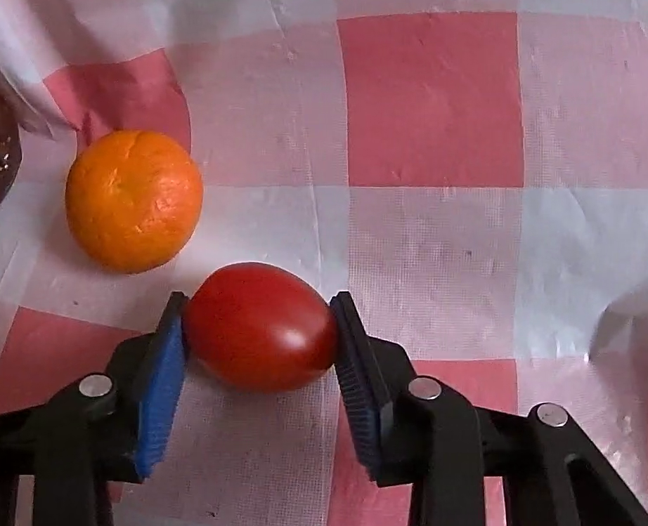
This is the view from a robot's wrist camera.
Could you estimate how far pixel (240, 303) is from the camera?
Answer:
10.0 cm
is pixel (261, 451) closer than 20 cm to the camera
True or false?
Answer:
true
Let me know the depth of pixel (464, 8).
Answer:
9.2 cm
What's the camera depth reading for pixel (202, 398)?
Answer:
11.1 cm
